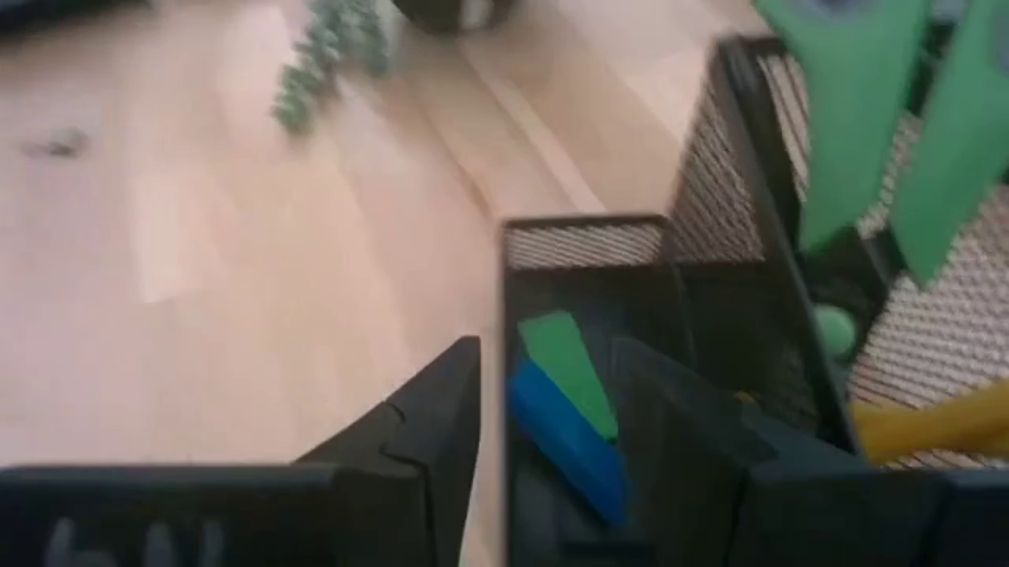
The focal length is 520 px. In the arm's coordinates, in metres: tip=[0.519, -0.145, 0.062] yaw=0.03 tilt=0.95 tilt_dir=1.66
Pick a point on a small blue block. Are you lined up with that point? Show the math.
Small blue block: pixel (569, 441)
Where the gripper would land if lowered vertically: (552, 433)
Error right in the picture: about 0.005 m
Error up in the picture: about -0.002 m
Picture right, in the arm's axes = (cos(yaw), sin(yaw)) = (cos(0.03), sin(0.03)) = (1.000, 0.030)
Picture up, in the arm's axes = (-sin(yaw), cos(yaw)) = (-0.030, 1.000)
Move = error right * picture right + error up * picture up = 0.005 * (1.000, 0.030) + (-0.002) * (-0.030, 1.000) = (0.005, -0.002) m
Goal = tip + move = (0.519, -0.145) + (0.005, -0.002) = (0.524, -0.147) m
Distance to move = sqrt(0.005^2 + (-0.002)^2) = 0.005 m
Lined up (within 0.02 m)? 0.005 < 0.02, so yes
